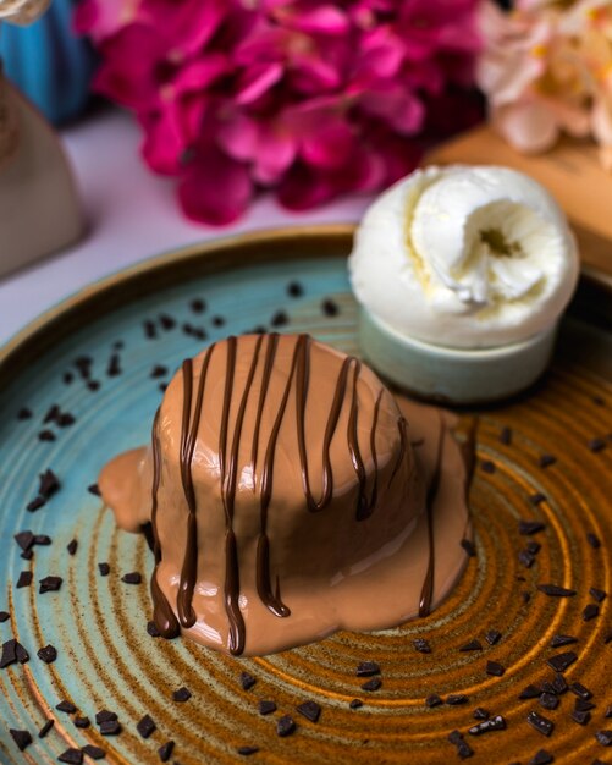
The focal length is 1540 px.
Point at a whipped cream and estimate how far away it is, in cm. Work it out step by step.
Pixel: (464, 256)
Opposite edges: (352, 253), (577, 260)
Apparent size = sqrt((577 - 352)^2 + (260 - 253)^2) = 225 px
Actual size ≈ 7.6 cm
Depth = focal length * actual size / apparent size = 1540 * 7.6 / 225 = 52.0 cm
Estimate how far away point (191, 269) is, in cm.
57.9
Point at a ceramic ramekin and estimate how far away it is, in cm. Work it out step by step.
Pixel: (455, 363)
Opposite edges: (362, 351), (540, 373)
Apparent size = sqrt((540 - 362)^2 + (373 - 351)^2) = 179 px
Actual size ≈ 6.2 cm
Depth = focal length * actual size / apparent size = 1540 * 6.2 / 179 = 53.3 cm
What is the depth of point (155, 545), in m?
0.488
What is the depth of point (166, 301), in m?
0.576
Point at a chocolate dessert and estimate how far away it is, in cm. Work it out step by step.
Pixel: (290, 499)
Opposite edges: (99, 480), (466, 517)
Apparent size = sqrt((466 - 99)^2 + (517 - 480)^2) = 369 px
Actual size ≈ 11.4 cm
Depth = focal length * actual size / apparent size = 1540 * 11.4 / 369 = 47.6 cm
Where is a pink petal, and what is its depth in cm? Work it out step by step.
Pixel: (215, 188)
Opposite edges: (214, 225), (215, 149)
Apparent size = sqrt((215 - 214)^2 + (225 - 149)^2) = 76 px
Actual size ≈ 3.1 cm
Depth = focal length * actual size / apparent size = 1540 * 3.1 / 76 = 62.8 cm
